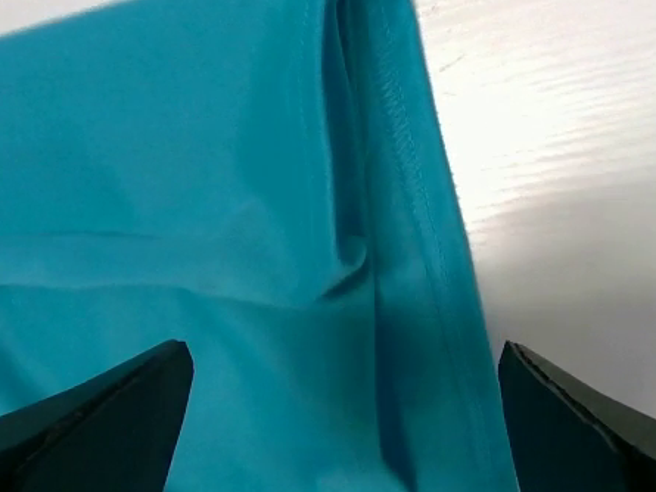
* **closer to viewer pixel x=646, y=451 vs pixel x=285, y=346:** pixel x=646, y=451
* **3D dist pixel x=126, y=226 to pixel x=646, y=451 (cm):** 21.3
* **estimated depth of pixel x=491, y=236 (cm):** 20.1
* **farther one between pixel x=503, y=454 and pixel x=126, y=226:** pixel x=126, y=226
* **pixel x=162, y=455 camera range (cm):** 13.0
